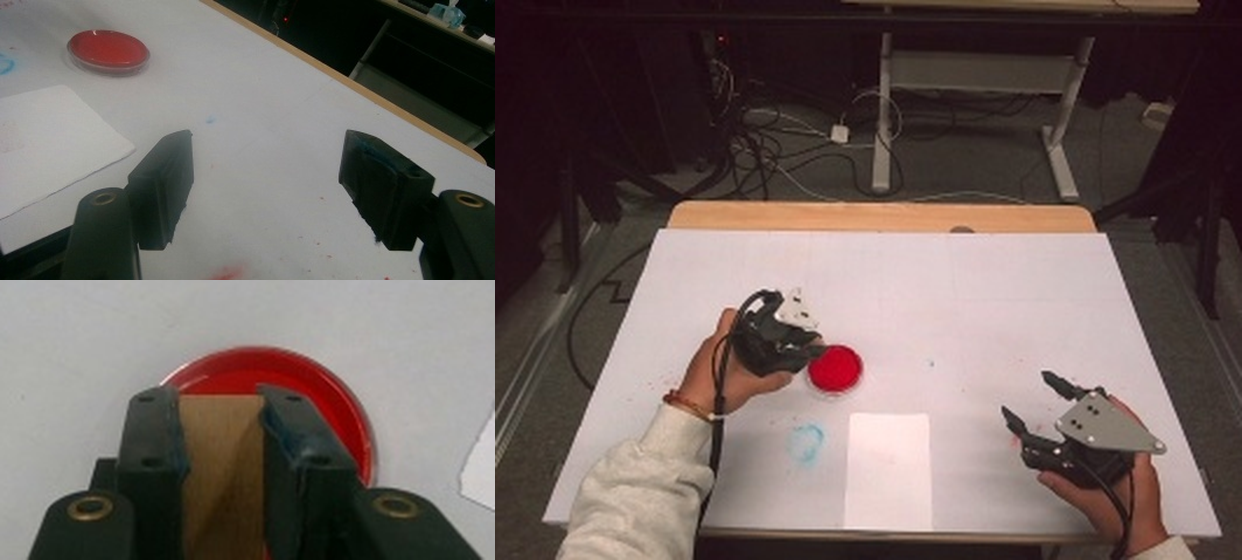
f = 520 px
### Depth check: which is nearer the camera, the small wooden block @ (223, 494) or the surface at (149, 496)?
the surface at (149, 496)

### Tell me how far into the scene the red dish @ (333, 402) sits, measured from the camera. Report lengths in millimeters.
170mm

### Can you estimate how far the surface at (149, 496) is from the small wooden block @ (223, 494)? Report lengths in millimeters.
24mm

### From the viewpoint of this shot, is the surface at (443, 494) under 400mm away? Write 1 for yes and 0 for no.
1

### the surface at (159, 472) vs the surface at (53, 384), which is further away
the surface at (53, 384)

